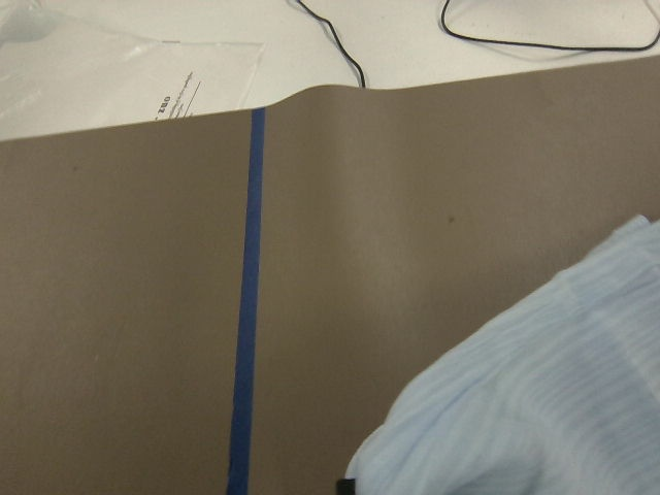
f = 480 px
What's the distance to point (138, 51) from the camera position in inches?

23.6 inches

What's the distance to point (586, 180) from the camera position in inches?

11.4 inches

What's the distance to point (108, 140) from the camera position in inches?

14.2 inches

